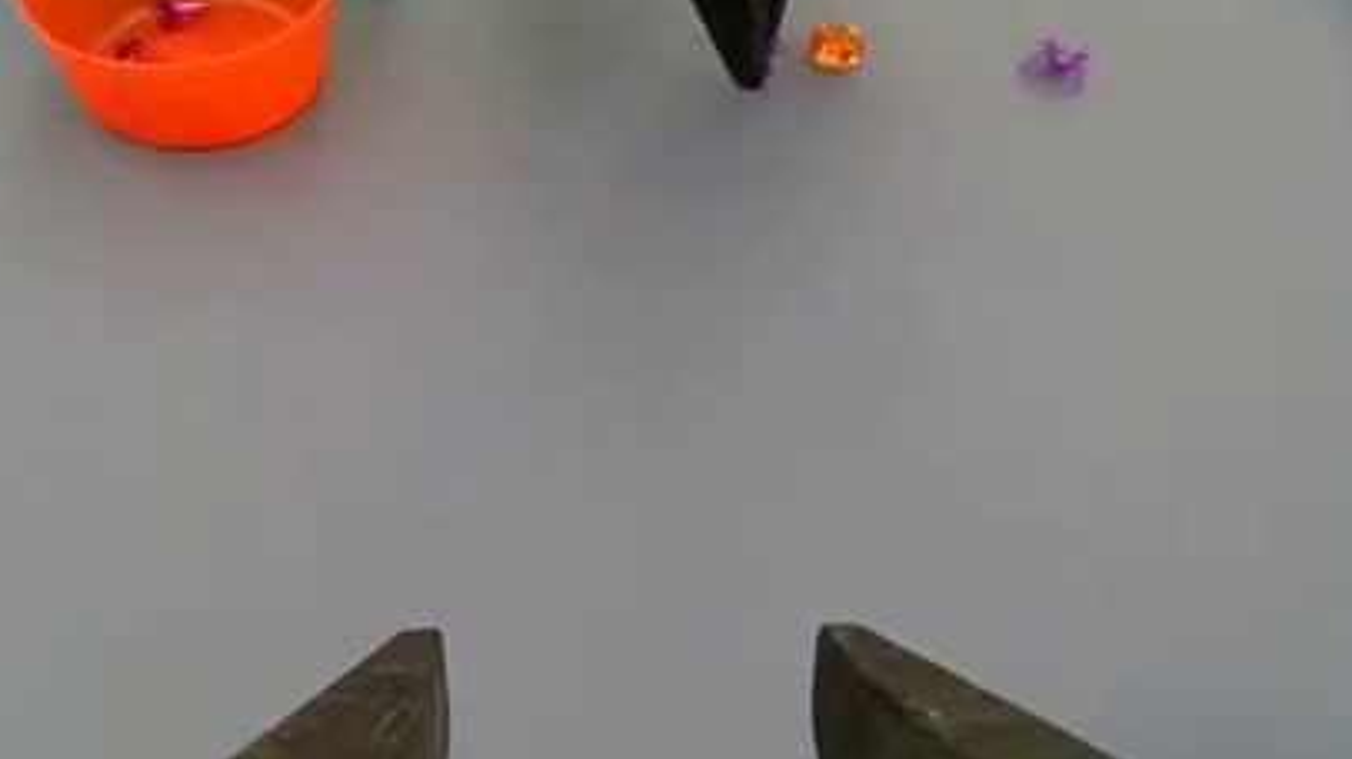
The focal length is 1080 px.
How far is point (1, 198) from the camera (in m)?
0.399
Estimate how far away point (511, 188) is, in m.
0.410
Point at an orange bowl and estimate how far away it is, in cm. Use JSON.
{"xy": [214, 81], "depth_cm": 38.0}
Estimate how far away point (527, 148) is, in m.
0.422
